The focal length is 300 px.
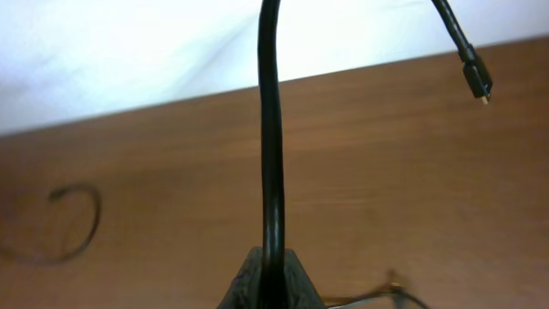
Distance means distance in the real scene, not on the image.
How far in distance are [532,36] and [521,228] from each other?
0.31 meters

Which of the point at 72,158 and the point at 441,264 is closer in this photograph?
the point at 441,264

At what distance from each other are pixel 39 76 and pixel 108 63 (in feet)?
0.52

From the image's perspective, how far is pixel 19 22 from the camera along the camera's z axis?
44.8cm

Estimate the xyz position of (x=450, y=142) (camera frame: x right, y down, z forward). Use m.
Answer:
(0.256, -0.017, 0.428)

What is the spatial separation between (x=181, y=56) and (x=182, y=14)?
0.09m

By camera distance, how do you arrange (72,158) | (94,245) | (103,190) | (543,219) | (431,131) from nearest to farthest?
1. (543,219)
2. (431,131)
3. (94,245)
4. (103,190)
5. (72,158)

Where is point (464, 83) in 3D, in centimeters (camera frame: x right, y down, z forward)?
(29.7, -11.1, 45.8)

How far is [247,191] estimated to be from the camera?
0.49 metres

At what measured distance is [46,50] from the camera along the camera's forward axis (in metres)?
0.50

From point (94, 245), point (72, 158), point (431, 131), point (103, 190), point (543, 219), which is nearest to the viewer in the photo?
point (543, 219)

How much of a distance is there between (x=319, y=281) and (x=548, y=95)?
41.6 cm

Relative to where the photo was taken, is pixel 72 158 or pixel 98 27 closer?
pixel 98 27

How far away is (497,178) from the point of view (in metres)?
0.39

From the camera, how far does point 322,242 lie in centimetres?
42.5

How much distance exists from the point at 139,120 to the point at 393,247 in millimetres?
553

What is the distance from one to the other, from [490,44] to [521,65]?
0.06 m

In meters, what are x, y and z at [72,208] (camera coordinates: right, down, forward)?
(-0.410, 0.109, 0.597)

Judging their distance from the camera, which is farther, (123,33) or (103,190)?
(103,190)

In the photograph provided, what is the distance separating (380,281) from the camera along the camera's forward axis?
1.260 ft

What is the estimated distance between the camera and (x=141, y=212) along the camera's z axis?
541 mm

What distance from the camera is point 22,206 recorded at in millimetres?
644

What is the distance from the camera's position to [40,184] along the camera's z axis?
0.65 meters
